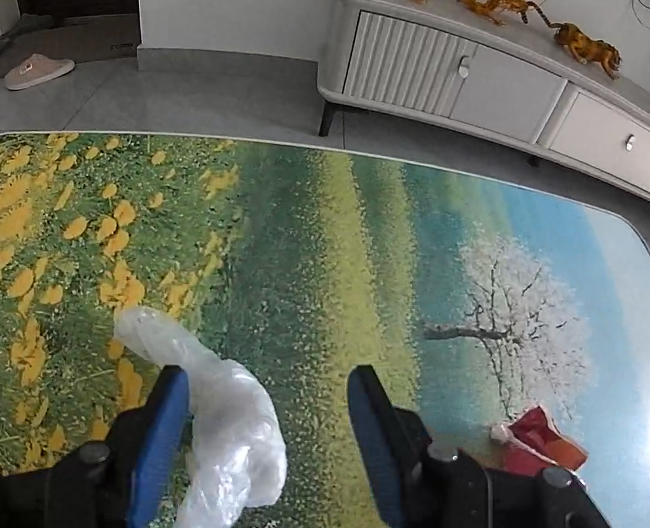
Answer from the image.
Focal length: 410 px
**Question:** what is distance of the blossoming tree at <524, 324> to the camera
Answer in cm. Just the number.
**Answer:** 20.6

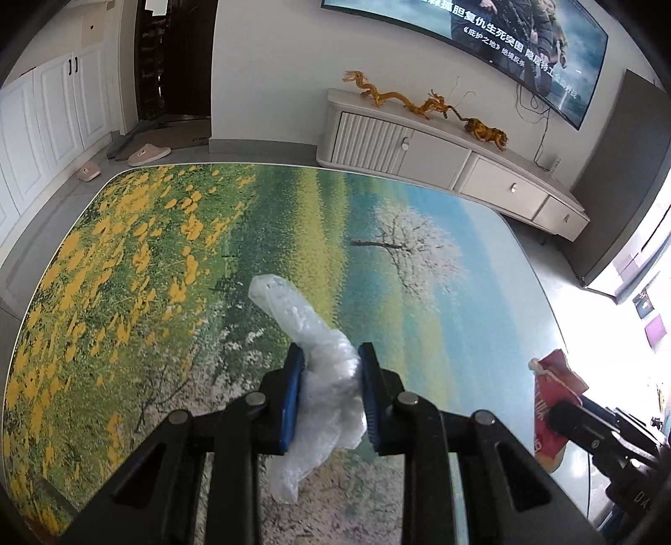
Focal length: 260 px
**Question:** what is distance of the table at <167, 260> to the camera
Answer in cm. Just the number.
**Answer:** 18.1

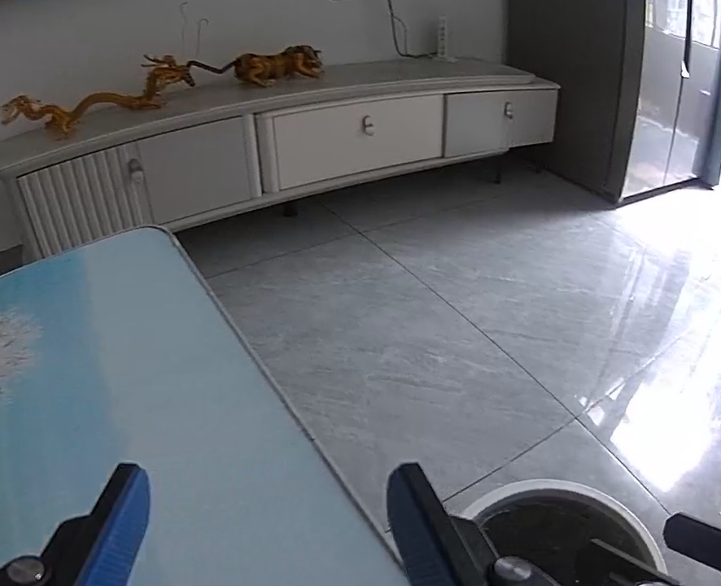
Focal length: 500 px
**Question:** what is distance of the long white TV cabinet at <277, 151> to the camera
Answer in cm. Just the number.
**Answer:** 125.0

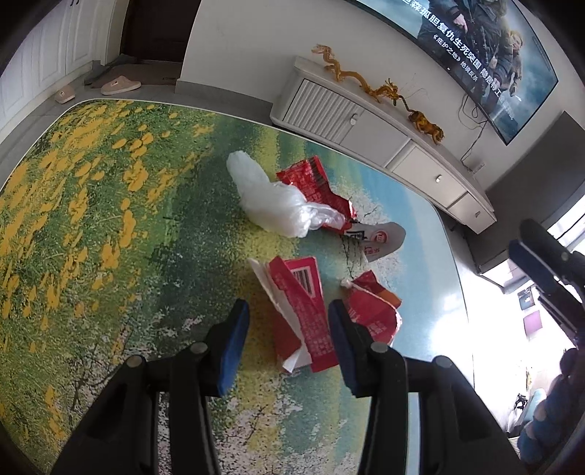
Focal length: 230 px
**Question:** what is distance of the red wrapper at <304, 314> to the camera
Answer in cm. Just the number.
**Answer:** 11.8

